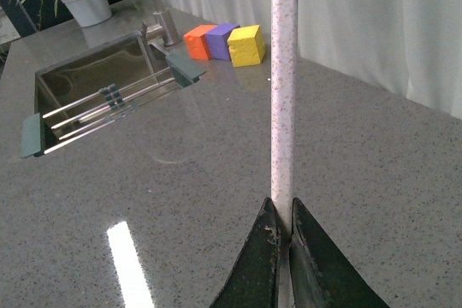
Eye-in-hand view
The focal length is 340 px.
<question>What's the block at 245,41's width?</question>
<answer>~7.7 centimetres</answer>
